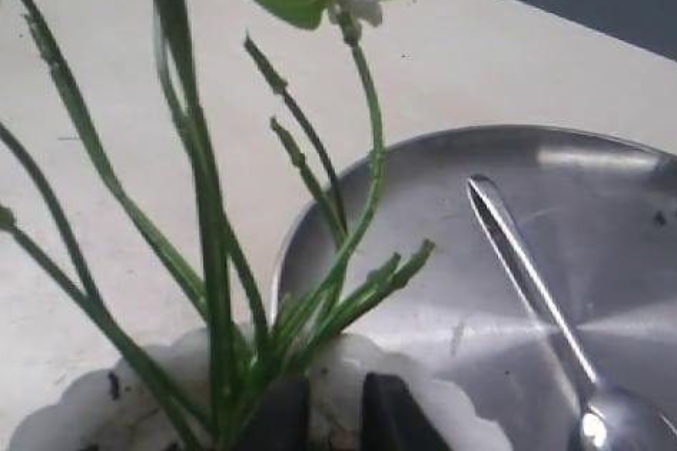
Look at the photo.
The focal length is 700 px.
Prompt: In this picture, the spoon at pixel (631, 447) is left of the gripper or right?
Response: right

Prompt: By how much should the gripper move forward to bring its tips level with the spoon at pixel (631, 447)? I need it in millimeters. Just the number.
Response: 108

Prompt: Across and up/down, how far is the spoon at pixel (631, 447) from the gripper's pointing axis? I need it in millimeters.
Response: right: 104 and down: 85

